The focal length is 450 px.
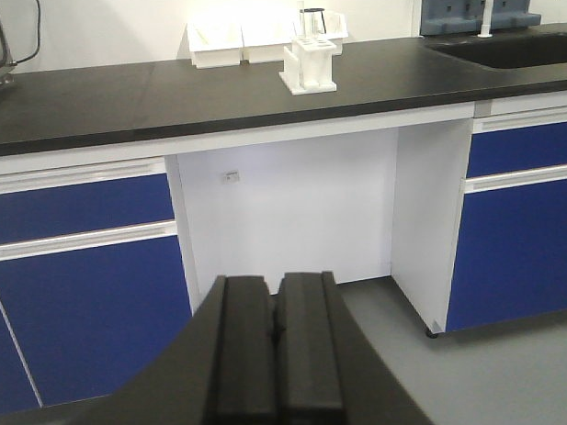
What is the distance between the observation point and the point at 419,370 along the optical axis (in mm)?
1256

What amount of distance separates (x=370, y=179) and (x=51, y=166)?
36.45 inches

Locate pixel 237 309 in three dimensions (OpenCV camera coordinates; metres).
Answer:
(-0.010, 0.021, 0.098)

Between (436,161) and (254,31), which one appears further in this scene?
(254,31)

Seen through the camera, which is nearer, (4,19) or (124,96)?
(124,96)

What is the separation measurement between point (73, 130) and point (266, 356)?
0.904 metres

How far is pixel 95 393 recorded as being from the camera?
112.5 cm

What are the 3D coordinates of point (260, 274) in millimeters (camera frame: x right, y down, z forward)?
(-77, 207, 1533)

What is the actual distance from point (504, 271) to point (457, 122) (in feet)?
1.407

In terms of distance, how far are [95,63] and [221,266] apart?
0.788 meters

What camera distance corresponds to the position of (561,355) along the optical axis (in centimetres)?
127.1

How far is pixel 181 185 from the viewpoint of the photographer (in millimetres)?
1326

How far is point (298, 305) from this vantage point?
9.9 cm

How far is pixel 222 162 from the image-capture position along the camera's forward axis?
132.3 centimetres

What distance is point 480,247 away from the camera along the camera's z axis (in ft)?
3.807

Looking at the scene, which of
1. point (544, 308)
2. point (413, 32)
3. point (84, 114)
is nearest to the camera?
point (84, 114)

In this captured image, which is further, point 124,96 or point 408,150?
point 408,150

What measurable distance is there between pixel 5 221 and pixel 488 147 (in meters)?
1.037

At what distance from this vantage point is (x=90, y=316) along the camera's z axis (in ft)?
3.368

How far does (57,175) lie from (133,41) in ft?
2.498

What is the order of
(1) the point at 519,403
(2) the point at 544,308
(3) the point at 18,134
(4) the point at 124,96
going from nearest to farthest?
(3) the point at 18,134
(4) the point at 124,96
(1) the point at 519,403
(2) the point at 544,308

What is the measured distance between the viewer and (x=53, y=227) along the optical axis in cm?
92.4

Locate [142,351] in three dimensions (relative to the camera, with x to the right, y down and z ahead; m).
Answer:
(-0.337, 0.332, 1.097)
